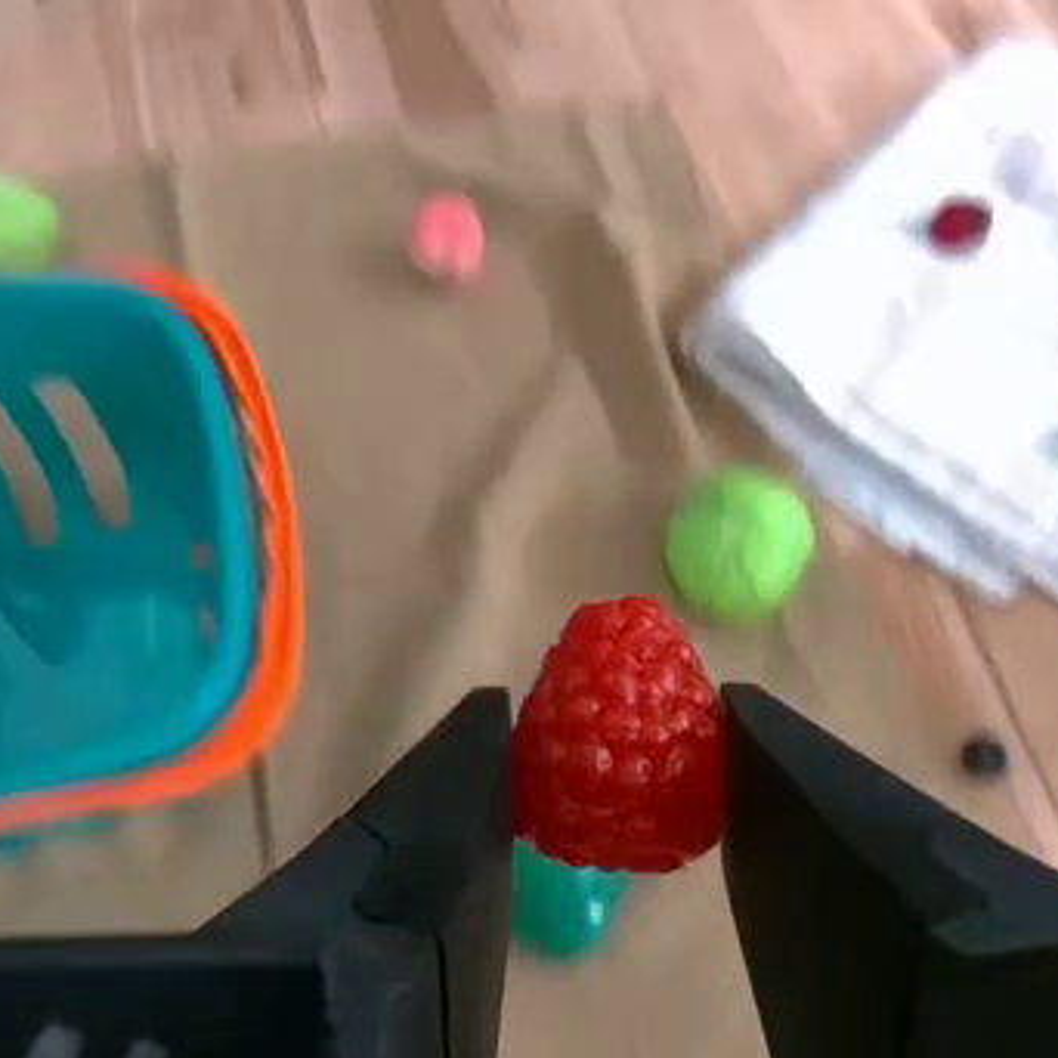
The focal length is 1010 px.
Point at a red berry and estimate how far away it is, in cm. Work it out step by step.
Pixel: (620, 737)
Edges: (615, 870), (626, 598)
Apparent size = √((626 - 615)² + (870 - 598)²) = 272 px
Physical size ≈ 2.8 cm
Depth = focal length × physical size / apparent size = 1010 × 2.8 / 272 = 10.4 cm
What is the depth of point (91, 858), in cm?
31.7
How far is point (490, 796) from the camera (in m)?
0.08
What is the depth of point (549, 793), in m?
0.10
